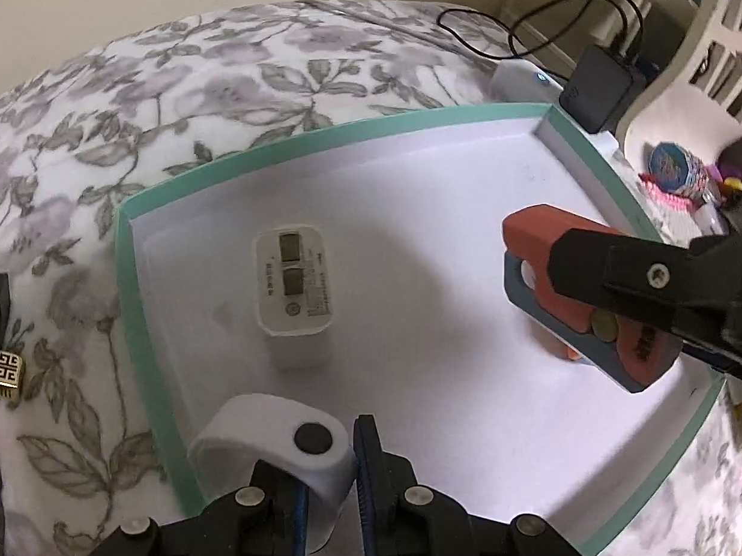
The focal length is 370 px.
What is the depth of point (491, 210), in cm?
18.6
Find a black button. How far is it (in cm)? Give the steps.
Pixel: (310, 438)
Opposite edges: (293, 439), (332, 439)
Size in the image = 332 − 293 = 39 px
Physical size ≈ 1.1 cm
Depth = focal length × physical size / size in the image = 370 × 1.1 / 39 = 10.4 cm
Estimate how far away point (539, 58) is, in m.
0.294
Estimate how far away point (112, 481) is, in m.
0.132
